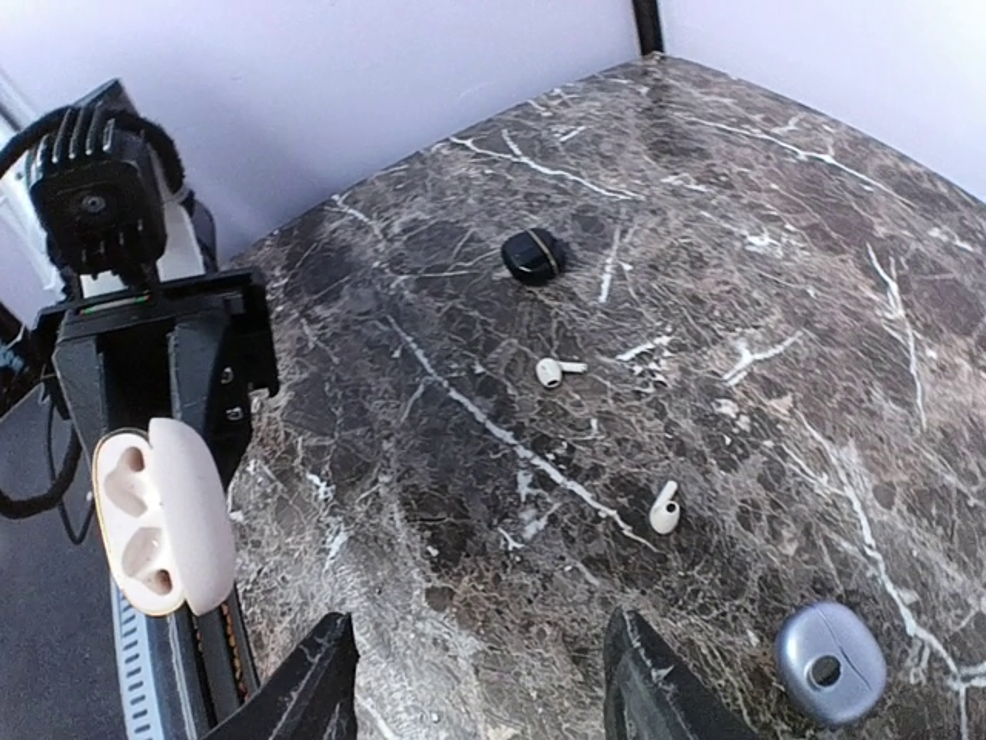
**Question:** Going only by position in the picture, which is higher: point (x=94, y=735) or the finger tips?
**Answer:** the finger tips

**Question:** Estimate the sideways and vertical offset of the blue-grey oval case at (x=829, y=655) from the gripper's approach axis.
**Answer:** 153 mm to the right, then 99 mm down

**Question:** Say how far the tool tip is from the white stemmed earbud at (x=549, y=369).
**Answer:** 253 mm

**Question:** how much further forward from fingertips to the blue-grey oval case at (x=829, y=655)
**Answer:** 41 mm

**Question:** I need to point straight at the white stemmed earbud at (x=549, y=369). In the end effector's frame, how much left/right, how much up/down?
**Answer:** 44 mm to the right, then 57 mm down

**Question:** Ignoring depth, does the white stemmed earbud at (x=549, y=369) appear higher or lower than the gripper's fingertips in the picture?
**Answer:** higher

